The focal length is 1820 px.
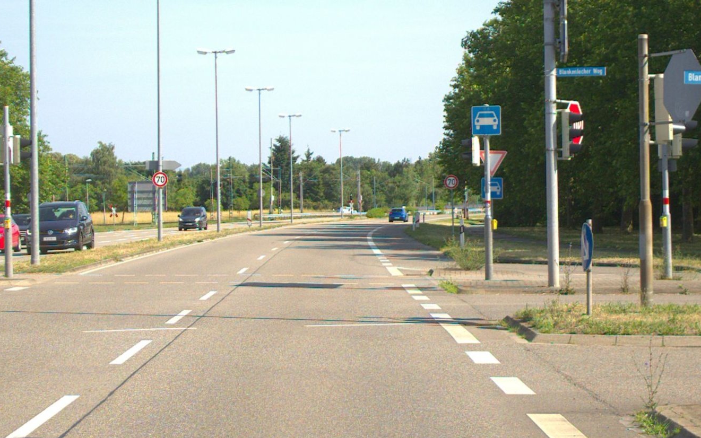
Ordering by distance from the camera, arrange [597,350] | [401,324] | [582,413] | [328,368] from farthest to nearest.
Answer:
1. [401,324]
2. [597,350]
3. [328,368]
4. [582,413]

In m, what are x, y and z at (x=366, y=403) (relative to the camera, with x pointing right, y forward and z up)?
(0.13, 14.21, -1.43)

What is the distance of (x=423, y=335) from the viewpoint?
2140cm

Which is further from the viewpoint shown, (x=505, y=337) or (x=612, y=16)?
(x=612, y=16)

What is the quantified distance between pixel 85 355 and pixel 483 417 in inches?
240

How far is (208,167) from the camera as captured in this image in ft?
234

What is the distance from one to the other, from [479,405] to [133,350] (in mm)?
5906

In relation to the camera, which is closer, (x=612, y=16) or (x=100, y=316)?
(x=100, y=316)

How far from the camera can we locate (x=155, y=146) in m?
71.6

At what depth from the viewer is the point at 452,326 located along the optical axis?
22995 mm

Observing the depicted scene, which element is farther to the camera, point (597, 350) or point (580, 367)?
point (597, 350)

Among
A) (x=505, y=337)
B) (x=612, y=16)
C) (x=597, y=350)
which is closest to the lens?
(x=597, y=350)

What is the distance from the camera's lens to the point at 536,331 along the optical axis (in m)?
21.7

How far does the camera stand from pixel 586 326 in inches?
823

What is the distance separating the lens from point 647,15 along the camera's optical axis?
64838 mm

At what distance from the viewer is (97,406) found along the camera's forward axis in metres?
13.7

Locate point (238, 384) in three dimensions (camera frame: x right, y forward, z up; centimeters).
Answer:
(-96, 1556, -141)

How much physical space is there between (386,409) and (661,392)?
9.14 feet

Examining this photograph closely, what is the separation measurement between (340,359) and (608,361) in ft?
8.72

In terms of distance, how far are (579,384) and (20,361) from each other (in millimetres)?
5450

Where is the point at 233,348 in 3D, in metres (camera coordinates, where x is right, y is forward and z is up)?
(-1.25, 19.37, -1.37)

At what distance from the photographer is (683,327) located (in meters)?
20.4

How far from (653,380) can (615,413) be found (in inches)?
101
